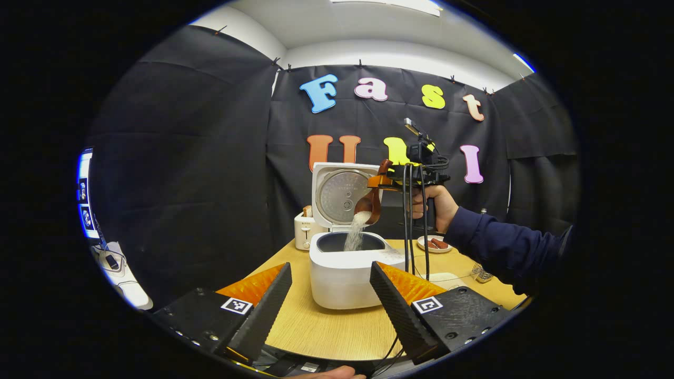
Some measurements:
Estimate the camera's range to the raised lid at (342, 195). 51.1 centimeters
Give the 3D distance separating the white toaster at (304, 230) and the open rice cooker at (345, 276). 40.7 centimeters
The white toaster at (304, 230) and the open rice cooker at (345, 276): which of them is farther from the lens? the white toaster
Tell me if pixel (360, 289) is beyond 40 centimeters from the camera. no
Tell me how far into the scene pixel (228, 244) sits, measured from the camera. 73.6 centimeters
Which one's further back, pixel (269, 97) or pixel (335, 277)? pixel (269, 97)
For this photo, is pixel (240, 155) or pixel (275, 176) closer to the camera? pixel (240, 155)
